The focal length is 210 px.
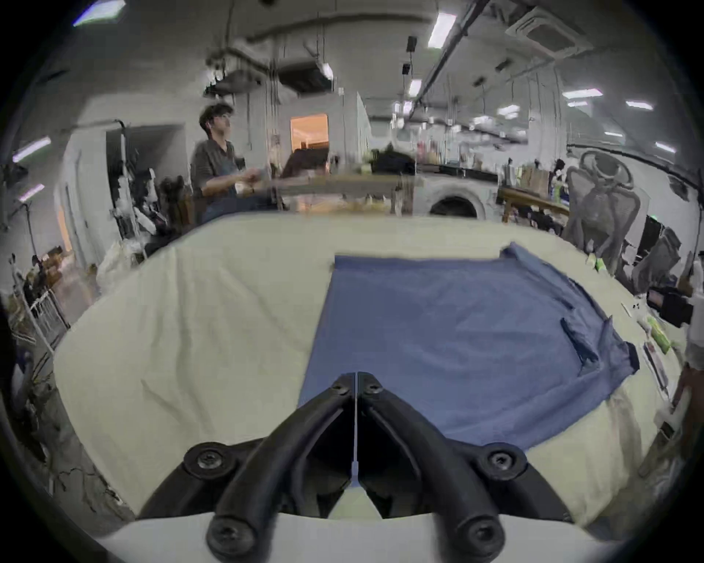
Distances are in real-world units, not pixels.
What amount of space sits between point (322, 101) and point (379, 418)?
6455mm

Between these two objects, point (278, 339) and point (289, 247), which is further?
point (289, 247)

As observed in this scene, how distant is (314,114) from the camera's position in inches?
173.08

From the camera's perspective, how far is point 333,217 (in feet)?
2.143

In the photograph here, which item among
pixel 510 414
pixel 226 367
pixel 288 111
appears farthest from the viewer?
pixel 288 111

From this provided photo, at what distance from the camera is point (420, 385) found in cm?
20.1

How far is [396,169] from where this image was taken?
3.505ft

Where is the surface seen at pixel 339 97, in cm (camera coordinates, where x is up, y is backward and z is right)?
(492.7, -413.5, -34.9)

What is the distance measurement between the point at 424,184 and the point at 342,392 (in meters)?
1.327

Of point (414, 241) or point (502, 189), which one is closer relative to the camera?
point (414, 241)

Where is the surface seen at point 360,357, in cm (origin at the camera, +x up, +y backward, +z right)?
(-8.8, -23.3, 0.9)

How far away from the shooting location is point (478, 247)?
48.5cm

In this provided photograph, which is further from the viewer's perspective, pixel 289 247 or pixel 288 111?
pixel 288 111

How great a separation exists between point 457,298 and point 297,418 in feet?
1.040

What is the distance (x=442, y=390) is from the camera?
194mm

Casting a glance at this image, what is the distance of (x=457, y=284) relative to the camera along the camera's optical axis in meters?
0.348

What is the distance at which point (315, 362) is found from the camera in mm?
227

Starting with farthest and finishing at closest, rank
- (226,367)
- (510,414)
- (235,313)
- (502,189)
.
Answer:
(502,189) → (235,313) → (226,367) → (510,414)

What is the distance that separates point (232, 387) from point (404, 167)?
1.249 metres

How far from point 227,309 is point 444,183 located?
132.1 centimetres

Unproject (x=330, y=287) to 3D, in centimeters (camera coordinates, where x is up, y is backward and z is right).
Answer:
(-0.8, -34.2, -3.6)

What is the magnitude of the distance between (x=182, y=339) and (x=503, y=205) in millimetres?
1726

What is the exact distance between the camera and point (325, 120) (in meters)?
4.505
